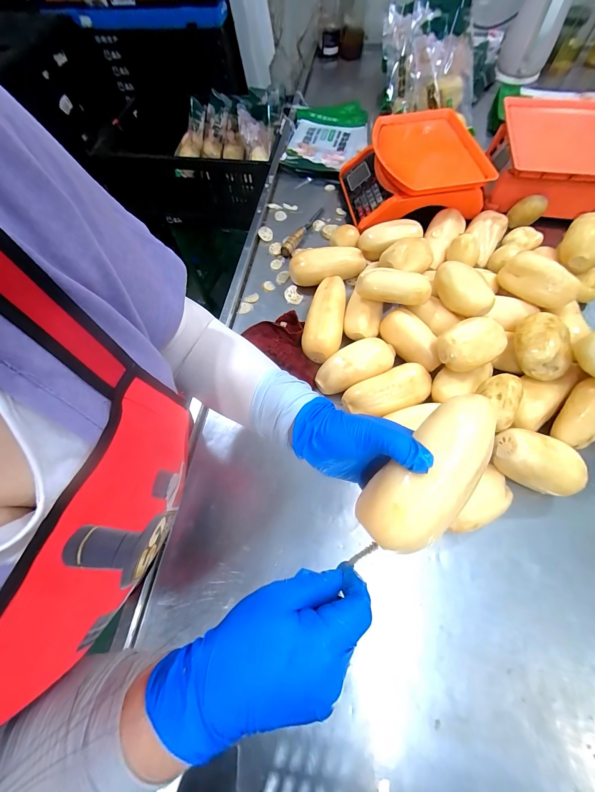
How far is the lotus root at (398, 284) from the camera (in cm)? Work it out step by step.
Edges: (356, 281), (431, 291)
Actual span: about 14.1 cm
Span in pixels = sqrt((431 - 356)^2 + (291 - 281)^2) = 76 px
Focal length: about 290 px
Depth = focal length * actual span / span in pixels = 290 * 14.1 / 76 = 53.8 cm
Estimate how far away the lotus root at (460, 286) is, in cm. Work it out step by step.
Edges: (434, 289), (492, 289)
Actual span: about 10.6 cm
Span in pixels = 492 - 434 = 58 px
Depth = focal length * actual span / span in pixels = 290 * 10.6 / 58 = 53.0 cm
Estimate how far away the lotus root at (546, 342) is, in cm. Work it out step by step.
Edges: (542, 312), (542, 381)
Actual span: about 11.5 cm
Span in pixels = 381 - 312 = 69 px
Depth = focal length * actual span / span in pixels = 290 * 11.5 / 69 = 48.3 cm
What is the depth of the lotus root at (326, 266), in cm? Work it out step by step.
Edges: (288, 272), (363, 256)
Actual span: about 16.7 cm
Span in pixels = sqrt((363 - 288)^2 + (272 - 256)^2) = 77 px
Depth = focal length * actual span / span in pixels = 290 * 16.7 / 77 = 62.9 cm
